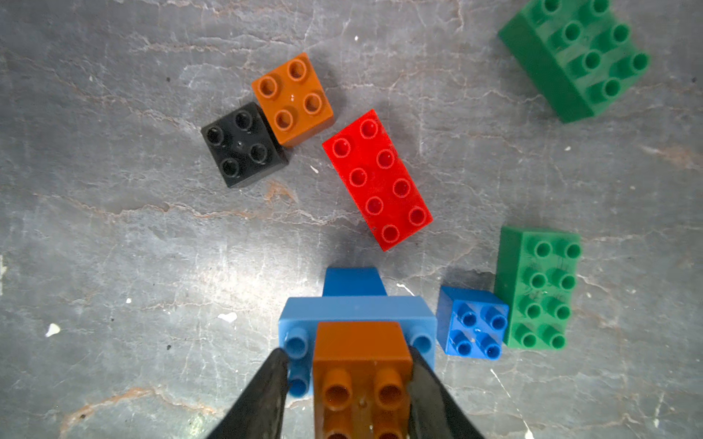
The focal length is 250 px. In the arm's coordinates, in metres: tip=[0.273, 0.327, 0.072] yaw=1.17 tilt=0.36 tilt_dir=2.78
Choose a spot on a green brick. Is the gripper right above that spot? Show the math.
Green brick: pixel (567, 40)
Where the gripper would land: (345, 358)
Error right in the image ≈ 0.103 m
Error up in the image ≈ 0.127 m
Image right, in the arm's axes = (cos(yaw), sin(yaw)) = (cos(1.17), sin(1.17)) = (0.390, 0.921)
Image up, in the arm's axes = (-sin(yaw), cos(yaw)) = (-0.921, 0.390)
Move = error right × image right + error up × image up = 0.103 × (0.390, 0.921) + 0.127 × (-0.921, 0.390) = (-0.077, 0.144) m
Target = tip + move = (0.273, 0.327) + (-0.077, 0.144) = (0.196, 0.471) m
Length of the move = √((-0.077)² + 0.144²) = 0.163 m
Lined up (within 0.02 m)? 0.163 ≥ 0.02, so no
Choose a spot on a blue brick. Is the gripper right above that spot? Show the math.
Blue brick: pixel (472, 313)
Where the gripper would land: (345, 358)
Error right in the image ≈ 0.069 m
Error up in the image ≈ -0.002 m
Image right, in the arm's axes = (cos(yaw), sin(yaw)) = (cos(1.17), sin(1.17)) = (0.390, 0.921)
Image up, in the arm's axes = (-sin(yaw), cos(yaw)) = (-0.921, 0.390)
Move = error right × image right + error up × image up = 0.069 × (0.390, 0.921) + (-0.002) × (-0.921, 0.390) = (0.029, 0.063) m
Target = tip + move = (0.273, 0.327) + (0.029, 0.063) = (0.302, 0.390) m
Length of the move = √(0.029² + 0.063²) = 0.069 m
Lined up (within 0.02 m)? 0.069 ≥ 0.02, so no
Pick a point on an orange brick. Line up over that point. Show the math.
Orange brick: pixel (289, 92)
Where the gripper would land: (345, 358)
Error right in the image ≈ -0.030 m
Error up in the image ≈ 0.106 m
Image right, in the arm's axes = (cos(yaw), sin(yaw)) = (cos(1.17), sin(1.17)) = (0.390, 0.921)
Image up, in the arm's axes = (-sin(yaw), cos(yaw)) = (-0.921, 0.390)
Move = error right × image right + error up × image up = -0.030 × (0.390, 0.921) + 0.106 × (-0.921, 0.390) = (-0.109, 0.014) m
Target = tip + move = (0.273, 0.327) + (-0.109, 0.014) = (0.164, 0.341) m
Length of the move = √((-0.109)² + 0.014²) = 0.110 m
Lined up already (within 0.02 m)? 0.110 ≥ 0.02, so no
